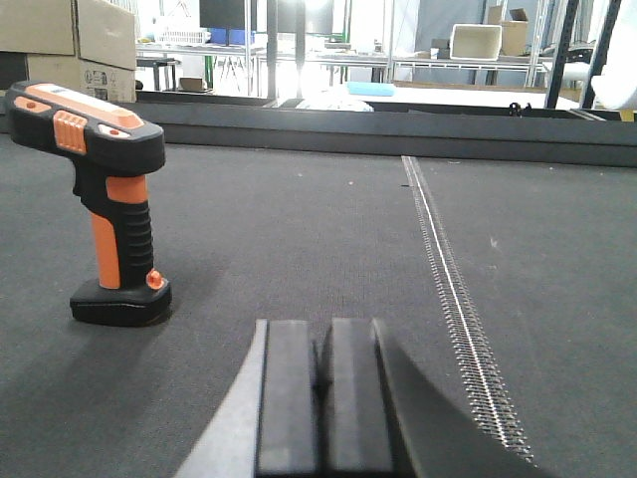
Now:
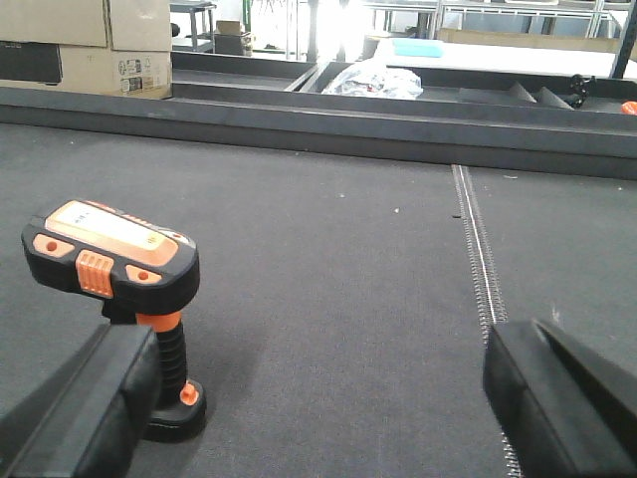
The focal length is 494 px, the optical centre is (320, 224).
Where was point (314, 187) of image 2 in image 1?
[273, 170]
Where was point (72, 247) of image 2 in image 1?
[49, 107]
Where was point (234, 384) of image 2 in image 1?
[198, 290]
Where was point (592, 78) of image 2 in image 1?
[528, 106]
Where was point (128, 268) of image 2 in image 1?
[100, 126]
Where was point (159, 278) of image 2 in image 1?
[128, 135]
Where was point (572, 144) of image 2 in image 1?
[506, 132]
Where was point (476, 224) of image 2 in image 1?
[423, 190]
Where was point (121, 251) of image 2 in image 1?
[94, 114]
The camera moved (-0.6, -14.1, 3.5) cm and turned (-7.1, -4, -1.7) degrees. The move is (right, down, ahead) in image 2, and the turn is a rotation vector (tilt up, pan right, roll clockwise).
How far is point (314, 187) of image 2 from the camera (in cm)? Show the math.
Match in image 1: (273, 170)
Lens distortion: small
Without the rotation = (273, 170) rotated by (7.1, 4, 1.7) degrees = (310, 106)
Parallax in y = 106 − 187 = -81 px
Pixels from centre = 106 − 224 = -118 px
Depth = (focal length × move down − pixels from centre × move ahead) ÷ parallax = (494 × (-14.1) − (-118) × 3.5) ÷ (-81) = (-6965.4 − (-413)) ÷ (-81) = -6552.4 ÷ (-81) = 80.9 cm
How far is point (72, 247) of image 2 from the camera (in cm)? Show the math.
Match in image 1: (49, 107)
Lens distortion: small
Without the rotation = (49, 107) rotated by (7.1, 4, 1.7) degrees = (87, 38)
Parallax in y = 38 − 247 = -209 px
Pixels from centre = 38 − 224 = -186 px
Depth = (focal length × move down − pixels from centre × move ahead) ÷ parallax = (494 × (-14.1) − (-186) × 3.5) ÷ (-209) = (-6965.4 − (-651)) ÷ (-209) = -6314.4 ÷ (-209) = 30.2 cm
